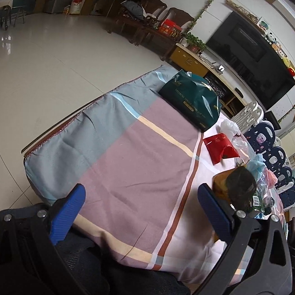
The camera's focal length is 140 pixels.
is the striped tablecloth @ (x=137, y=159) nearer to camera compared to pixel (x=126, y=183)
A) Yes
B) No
B
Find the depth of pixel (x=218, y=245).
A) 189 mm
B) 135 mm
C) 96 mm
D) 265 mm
A
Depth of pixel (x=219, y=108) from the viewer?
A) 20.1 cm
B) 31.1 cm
B
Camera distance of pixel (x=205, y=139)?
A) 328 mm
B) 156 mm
A
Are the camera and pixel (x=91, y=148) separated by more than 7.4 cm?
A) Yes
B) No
A
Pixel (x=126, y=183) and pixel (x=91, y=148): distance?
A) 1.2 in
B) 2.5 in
B
